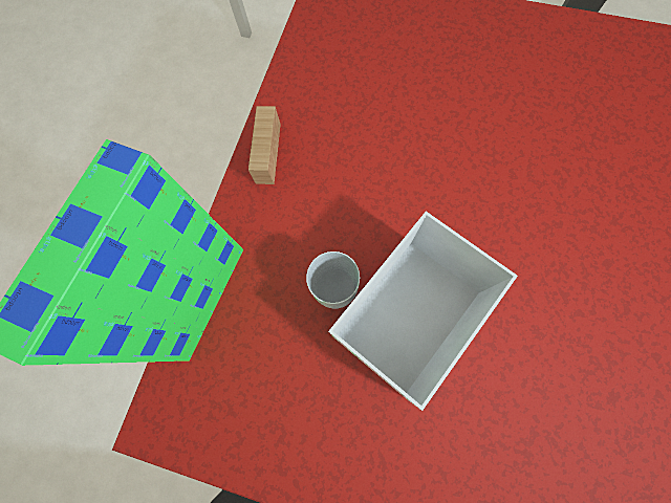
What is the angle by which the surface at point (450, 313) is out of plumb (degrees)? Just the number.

90

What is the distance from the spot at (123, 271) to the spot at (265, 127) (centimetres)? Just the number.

28.2

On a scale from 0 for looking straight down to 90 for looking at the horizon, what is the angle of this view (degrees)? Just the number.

16

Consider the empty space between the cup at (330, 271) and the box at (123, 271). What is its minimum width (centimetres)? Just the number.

10.4

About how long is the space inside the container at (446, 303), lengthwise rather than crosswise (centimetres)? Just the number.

15.1

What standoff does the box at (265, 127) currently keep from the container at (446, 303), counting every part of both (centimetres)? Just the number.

19.3

